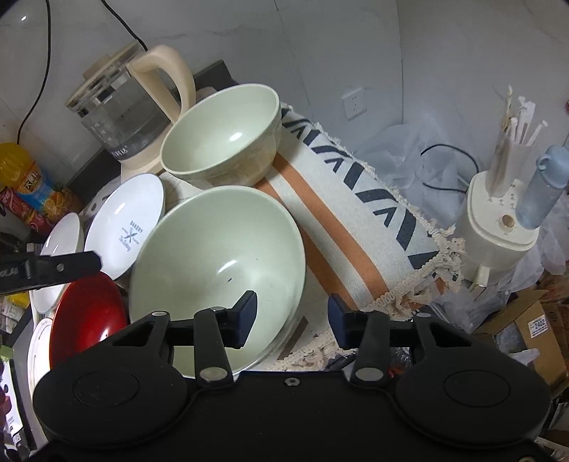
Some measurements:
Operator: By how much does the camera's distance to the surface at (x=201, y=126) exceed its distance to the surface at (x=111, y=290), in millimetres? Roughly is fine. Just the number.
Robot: 112
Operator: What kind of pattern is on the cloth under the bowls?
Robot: Stripes, with dark angled marks and a fringed edge
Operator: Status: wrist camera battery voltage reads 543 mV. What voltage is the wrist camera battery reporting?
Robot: The wrist camera battery is reporting 543 mV.
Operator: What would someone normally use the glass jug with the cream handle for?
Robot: It is normally used for holding and pouring liquids.
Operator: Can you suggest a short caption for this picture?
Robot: A robot gripper over bowls and kitchenware
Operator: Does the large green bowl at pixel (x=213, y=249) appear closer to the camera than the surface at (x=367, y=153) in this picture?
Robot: yep
